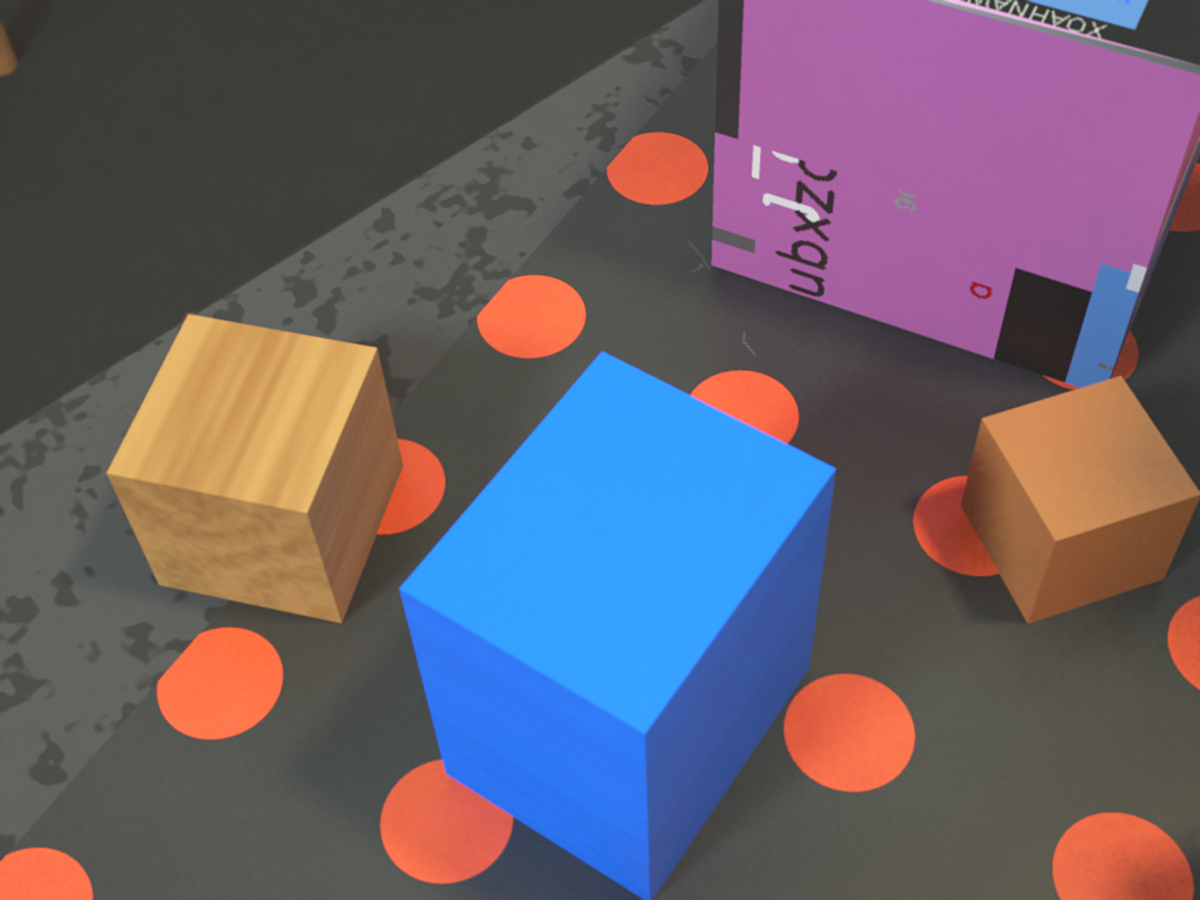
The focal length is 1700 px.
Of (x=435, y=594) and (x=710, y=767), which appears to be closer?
(x=435, y=594)

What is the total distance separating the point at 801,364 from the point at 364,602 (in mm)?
86

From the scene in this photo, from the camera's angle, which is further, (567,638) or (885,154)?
(885,154)

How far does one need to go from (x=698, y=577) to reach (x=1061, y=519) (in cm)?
6.6

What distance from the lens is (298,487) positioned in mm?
243

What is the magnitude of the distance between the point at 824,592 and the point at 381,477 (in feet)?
0.239

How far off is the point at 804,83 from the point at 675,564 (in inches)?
3.63

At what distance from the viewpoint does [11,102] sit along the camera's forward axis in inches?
61.37

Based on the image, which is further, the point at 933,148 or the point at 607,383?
the point at 933,148

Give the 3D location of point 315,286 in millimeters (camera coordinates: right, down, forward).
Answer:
(-52, -30, 308)

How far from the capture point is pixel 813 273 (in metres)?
0.295

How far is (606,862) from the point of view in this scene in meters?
0.236

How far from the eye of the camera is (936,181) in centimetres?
26.6

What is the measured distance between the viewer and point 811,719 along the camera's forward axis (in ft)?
0.830

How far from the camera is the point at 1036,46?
0.780 feet

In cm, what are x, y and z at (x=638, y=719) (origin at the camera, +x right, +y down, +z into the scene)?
(0.4, 3.1, 19.6)

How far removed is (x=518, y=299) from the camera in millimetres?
304
